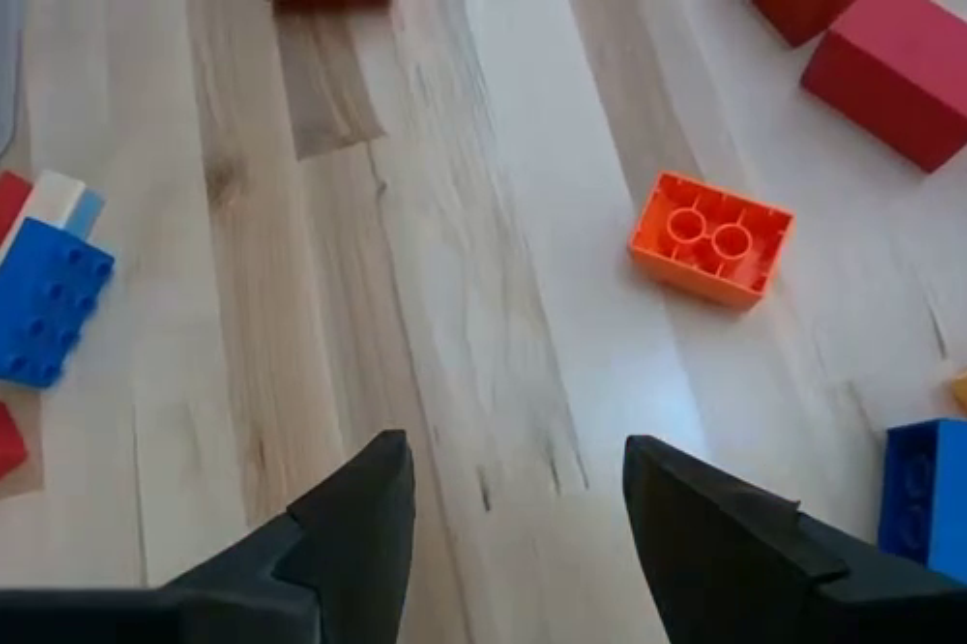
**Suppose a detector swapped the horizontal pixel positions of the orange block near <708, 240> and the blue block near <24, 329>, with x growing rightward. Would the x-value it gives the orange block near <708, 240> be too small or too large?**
too small

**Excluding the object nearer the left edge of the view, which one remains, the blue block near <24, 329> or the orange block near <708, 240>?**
the orange block

